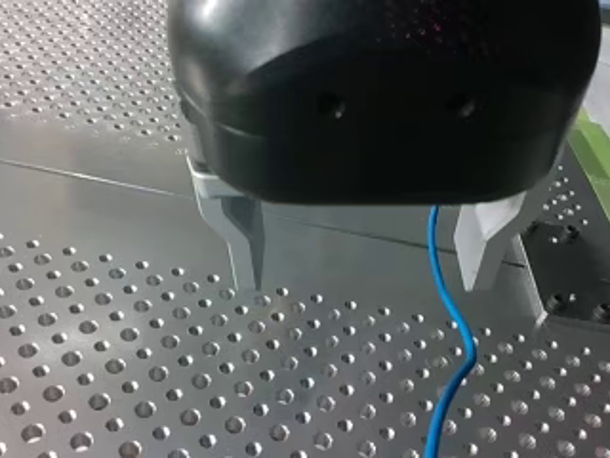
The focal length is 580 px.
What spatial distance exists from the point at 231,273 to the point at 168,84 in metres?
0.23

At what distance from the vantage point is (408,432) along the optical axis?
0.882 feet

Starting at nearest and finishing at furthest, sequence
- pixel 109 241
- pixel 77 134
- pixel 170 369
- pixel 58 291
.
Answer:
pixel 170 369, pixel 58 291, pixel 109 241, pixel 77 134

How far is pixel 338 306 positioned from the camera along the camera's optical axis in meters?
0.33

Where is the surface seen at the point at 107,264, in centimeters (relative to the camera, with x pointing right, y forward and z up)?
(-10.9, 32.2, -2.0)

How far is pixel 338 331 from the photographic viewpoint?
0.31m

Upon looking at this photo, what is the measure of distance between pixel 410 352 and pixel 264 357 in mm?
80

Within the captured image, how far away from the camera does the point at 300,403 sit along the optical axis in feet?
0.89

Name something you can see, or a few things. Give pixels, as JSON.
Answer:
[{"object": "cable", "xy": [431, 237]}]

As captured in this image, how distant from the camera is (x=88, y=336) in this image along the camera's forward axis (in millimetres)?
281

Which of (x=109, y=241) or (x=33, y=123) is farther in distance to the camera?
(x=33, y=123)

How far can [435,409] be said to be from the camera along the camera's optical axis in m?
0.28

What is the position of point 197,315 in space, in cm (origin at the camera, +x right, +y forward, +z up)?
(-5.6, 30.4, -4.6)

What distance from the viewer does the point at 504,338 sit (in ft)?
1.08

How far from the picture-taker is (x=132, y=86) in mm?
487

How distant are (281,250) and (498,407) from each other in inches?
5.99

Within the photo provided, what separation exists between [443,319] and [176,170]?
206 millimetres

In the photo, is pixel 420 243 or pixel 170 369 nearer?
pixel 170 369
